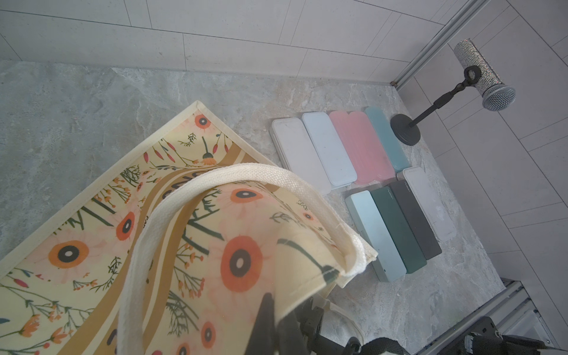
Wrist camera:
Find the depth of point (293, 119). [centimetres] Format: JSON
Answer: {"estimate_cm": 51}
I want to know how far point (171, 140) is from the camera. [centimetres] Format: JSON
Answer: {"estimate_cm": 38}
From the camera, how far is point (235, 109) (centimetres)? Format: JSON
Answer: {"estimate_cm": 49}
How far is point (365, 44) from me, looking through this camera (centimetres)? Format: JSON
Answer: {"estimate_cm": 60}
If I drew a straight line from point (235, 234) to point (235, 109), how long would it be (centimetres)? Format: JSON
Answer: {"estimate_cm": 42}
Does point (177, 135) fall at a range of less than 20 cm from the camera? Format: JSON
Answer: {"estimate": false}
